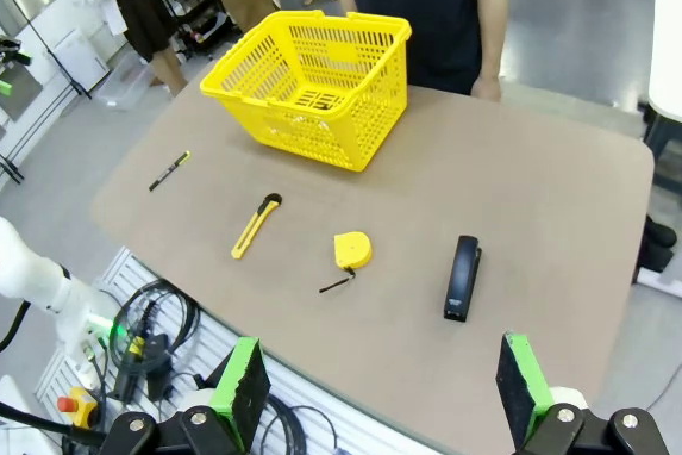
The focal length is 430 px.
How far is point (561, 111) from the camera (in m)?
1.96
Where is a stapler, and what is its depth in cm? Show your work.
Pixel: (462, 278)
Endpoints: (453, 319), (471, 236)
Size in the image = √((471 − 453)² + (319 − 236)²) = 85 px
Physical size ≈ 11.8 cm
Depth = focal length × physical size / size in the image = 430 × 11.8 / 85 = 59.7 cm
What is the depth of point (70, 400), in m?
0.72
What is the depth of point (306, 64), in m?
0.92
